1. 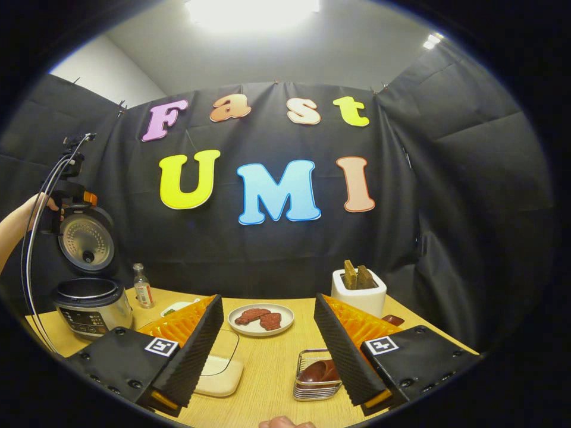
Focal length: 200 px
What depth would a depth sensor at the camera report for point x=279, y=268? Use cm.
Point x=279, y=268 sits about 75.0 centimeters away.
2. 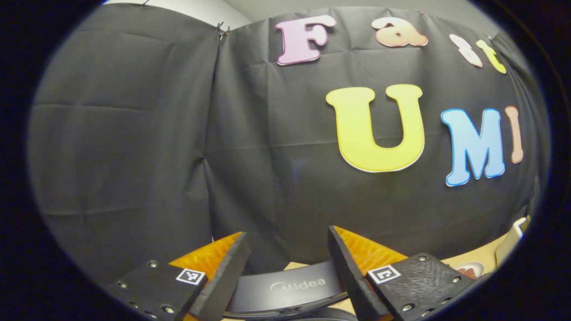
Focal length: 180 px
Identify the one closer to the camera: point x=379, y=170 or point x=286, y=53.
Point x=379, y=170.
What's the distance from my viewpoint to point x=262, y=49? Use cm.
70.8 centimeters from the camera.
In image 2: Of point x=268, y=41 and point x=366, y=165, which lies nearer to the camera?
The closer one is point x=366, y=165.
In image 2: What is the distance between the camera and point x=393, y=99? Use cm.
The camera is 52.1 centimeters from point x=393, y=99.
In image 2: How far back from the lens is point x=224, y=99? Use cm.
That's 71.9 centimeters.
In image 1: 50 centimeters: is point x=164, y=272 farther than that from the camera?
yep
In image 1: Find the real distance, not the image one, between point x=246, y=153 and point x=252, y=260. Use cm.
They're about 53.8 centimeters apart.
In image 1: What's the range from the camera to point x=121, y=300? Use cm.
28.7 centimeters, roughly.
